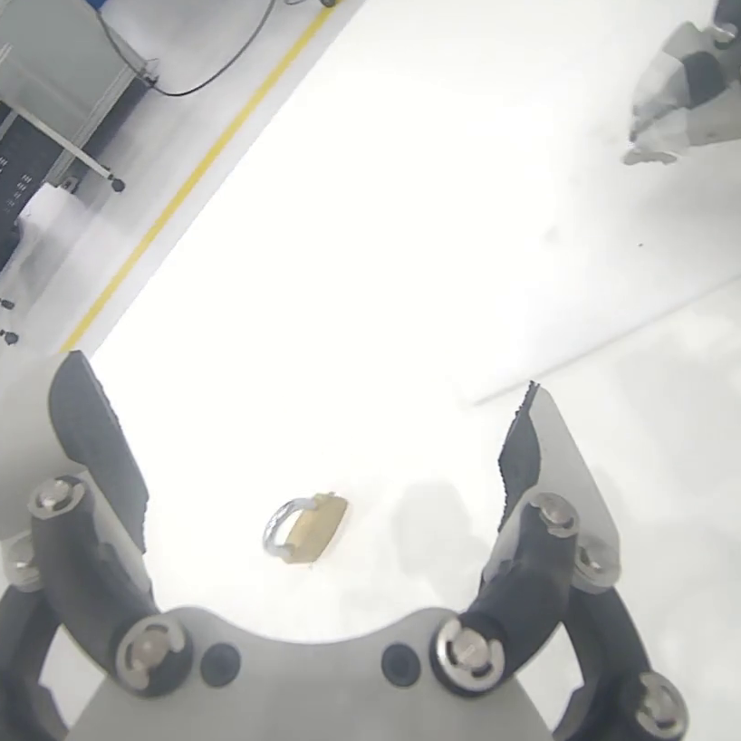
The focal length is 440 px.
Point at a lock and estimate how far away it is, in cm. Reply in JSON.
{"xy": [318, 515], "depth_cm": 26.0}
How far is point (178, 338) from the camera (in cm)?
43.1
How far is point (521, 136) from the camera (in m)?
0.302
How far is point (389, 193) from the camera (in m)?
0.349
